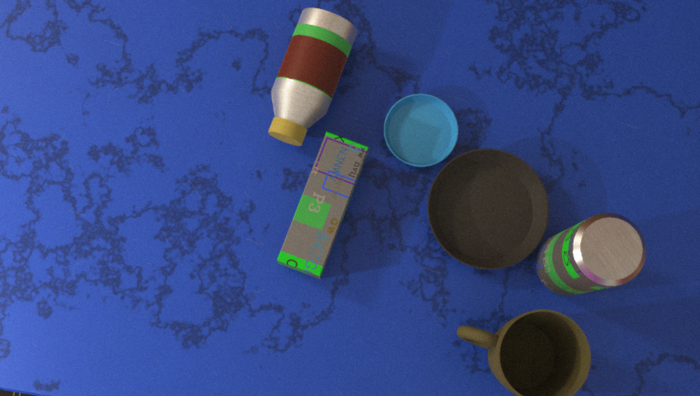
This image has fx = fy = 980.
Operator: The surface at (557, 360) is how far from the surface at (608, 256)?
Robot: 6 inches
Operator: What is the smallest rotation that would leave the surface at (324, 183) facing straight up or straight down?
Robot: 0 degrees
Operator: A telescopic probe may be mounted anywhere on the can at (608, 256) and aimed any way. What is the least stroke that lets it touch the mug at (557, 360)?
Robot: 1 inch
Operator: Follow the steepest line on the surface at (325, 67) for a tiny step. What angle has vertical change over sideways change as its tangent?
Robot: 31 degrees
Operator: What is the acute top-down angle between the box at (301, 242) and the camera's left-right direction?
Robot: 70 degrees
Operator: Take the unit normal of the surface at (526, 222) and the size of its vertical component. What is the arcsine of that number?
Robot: 90 degrees
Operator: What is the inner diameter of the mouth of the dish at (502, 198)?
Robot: 4 inches
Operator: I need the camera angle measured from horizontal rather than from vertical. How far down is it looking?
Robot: 81 degrees
